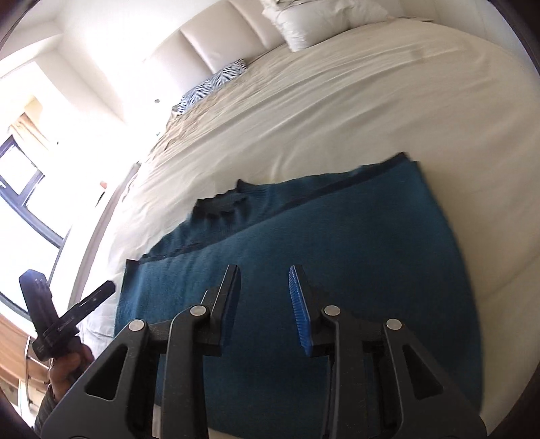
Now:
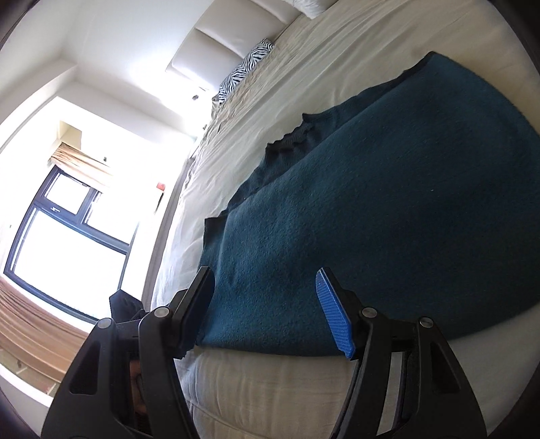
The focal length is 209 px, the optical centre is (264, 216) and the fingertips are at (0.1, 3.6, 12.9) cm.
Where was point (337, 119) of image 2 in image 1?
[270, 200]
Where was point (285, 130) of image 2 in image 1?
[218, 189]
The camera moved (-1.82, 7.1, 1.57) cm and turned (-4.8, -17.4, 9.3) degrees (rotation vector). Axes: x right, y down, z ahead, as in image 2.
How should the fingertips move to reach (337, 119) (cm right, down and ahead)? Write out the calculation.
In image 1: (270, 200)
Lens distortion: too large to triangulate
Depth ~ 21.8 cm
Right of the camera ~ 8.7 cm
Down from the camera ~ -11.5 cm
From the fingertips = (right, down, depth) - fingertips = (8.7, -11.5, 21.8) - (0.1, 3.6, 12.9) = (8.6, -15.1, 8.9) cm
Between the fingers? no
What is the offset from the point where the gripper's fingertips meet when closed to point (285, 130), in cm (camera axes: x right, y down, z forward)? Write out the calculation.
In image 1: (218, 189)
Lens distortion: too large to triangulate
Depth ~ 31.4 cm
Right of the camera ~ 3.4 cm
Down from the camera ~ -13.7 cm
From the fingertips = (right, down, depth) - fingertips = (3.4, -13.7, 31.4) - (0.1, 3.6, 12.9) = (3.3, -17.3, 18.5) cm
Between the fingers? no
